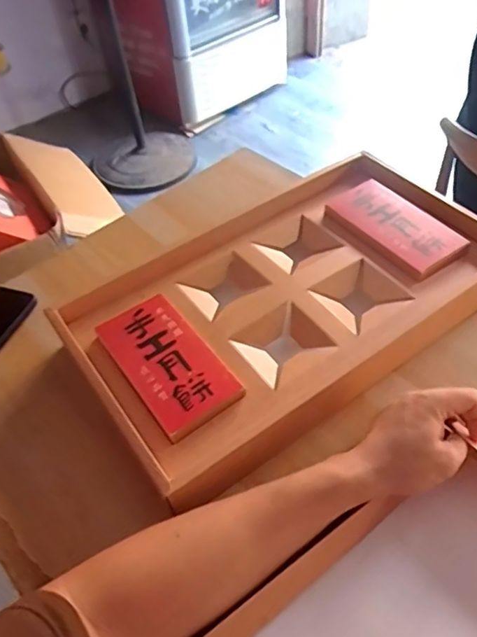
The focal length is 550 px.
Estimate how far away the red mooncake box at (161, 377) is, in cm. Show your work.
Opposite edges: (132, 306), (210, 418)
Real size ≈ 14.1 cm
Size in pixels = √((210 − 132)² + (418 − 306)²) = 136 px
Distance = focal length × real size ÷ size in pixels = 550 × 14.1 ÷ 136 = 57.0 cm
